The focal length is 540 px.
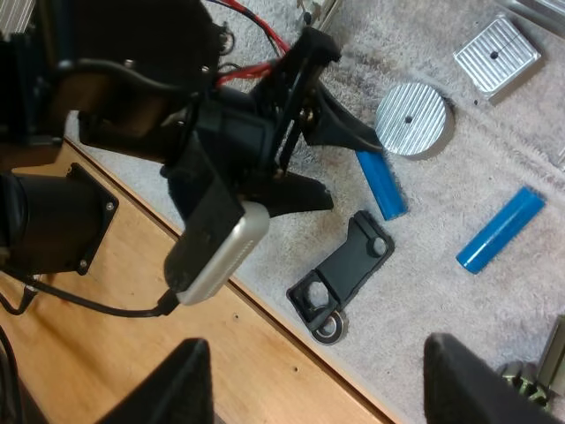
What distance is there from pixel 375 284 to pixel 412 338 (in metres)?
0.047

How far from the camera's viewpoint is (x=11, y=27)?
60.3 cm

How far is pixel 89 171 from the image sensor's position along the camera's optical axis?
0.563 meters

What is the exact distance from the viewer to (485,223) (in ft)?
1.214

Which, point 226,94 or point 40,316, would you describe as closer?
point 226,94

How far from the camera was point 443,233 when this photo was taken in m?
0.384

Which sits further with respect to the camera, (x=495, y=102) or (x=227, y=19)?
(x=227, y=19)

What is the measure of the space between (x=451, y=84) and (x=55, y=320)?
0.470 metres

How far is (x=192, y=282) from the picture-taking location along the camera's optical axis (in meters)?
0.305

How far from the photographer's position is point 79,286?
0.570m

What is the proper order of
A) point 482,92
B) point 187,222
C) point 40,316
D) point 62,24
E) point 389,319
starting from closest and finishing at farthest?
point 62,24, point 187,222, point 482,92, point 389,319, point 40,316

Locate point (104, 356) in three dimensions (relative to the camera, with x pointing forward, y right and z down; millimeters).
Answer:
(550, -188, 138)

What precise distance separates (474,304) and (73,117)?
44.1 centimetres

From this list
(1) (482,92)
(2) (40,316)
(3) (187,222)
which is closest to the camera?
(3) (187,222)

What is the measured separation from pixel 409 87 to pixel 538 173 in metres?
0.102

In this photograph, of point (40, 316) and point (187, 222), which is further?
point (40, 316)

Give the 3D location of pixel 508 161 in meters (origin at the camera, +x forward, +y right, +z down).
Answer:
(0.362, 0.147, -0.040)

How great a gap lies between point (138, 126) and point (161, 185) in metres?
0.251

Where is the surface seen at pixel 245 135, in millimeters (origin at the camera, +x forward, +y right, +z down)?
(314, -26, -50)

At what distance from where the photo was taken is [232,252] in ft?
0.944

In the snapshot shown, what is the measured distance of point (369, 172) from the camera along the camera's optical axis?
0.395m

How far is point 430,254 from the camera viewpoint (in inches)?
15.28

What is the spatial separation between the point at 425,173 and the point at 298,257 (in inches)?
4.82
